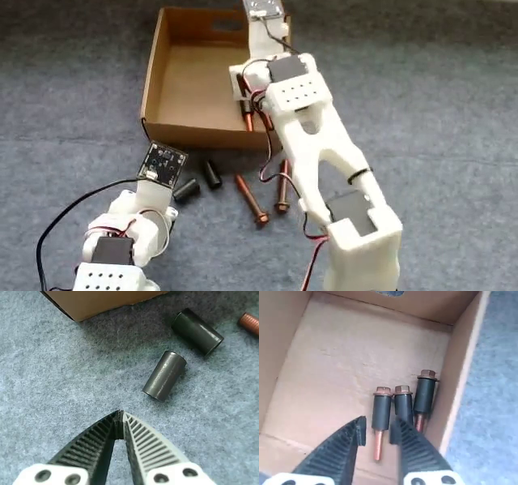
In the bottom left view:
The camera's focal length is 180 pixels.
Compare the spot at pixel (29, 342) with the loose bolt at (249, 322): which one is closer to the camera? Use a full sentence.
Weighing the spot at pixel (29, 342) against the loose bolt at (249, 322) for camera distance, the nearer is the loose bolt at (249, 322).
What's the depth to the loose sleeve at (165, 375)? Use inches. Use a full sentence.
Looking through the camera, the loose sleeve at (165, 375) is about 4.8 in away.
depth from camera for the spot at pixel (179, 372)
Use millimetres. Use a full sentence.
Looking through the camera, the spot at pixel (179, 372) is about 124 mm away.
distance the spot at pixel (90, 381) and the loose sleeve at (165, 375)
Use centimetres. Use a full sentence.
The straight-line distance between the spot at pixel (90, 381) and the loose sleeve at (165, 375) is 5.7 cm.
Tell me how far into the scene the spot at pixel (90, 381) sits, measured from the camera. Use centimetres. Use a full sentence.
The camera sees the spot at pixel (90, 381) at a depth of 14.2 cm.
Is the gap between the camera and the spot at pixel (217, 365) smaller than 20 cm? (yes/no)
yes
